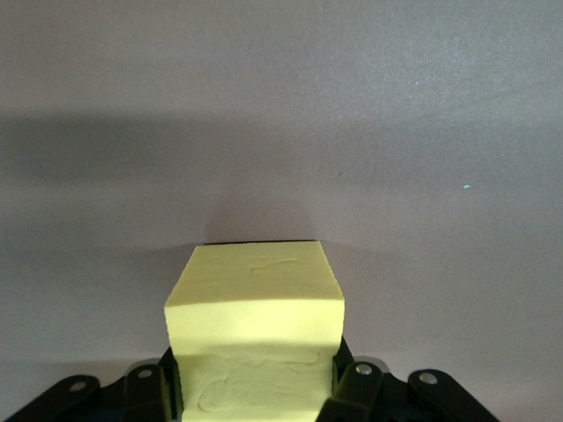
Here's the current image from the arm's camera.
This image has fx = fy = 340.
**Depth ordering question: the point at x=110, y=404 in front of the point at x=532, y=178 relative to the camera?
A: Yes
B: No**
A

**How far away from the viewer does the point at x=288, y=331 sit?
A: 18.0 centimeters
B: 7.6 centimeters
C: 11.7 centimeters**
C

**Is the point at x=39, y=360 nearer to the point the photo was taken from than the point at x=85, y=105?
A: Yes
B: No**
B

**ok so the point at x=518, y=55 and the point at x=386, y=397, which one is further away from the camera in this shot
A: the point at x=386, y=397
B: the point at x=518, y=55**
B

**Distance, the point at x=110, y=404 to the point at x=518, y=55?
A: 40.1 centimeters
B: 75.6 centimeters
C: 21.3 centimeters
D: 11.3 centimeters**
C

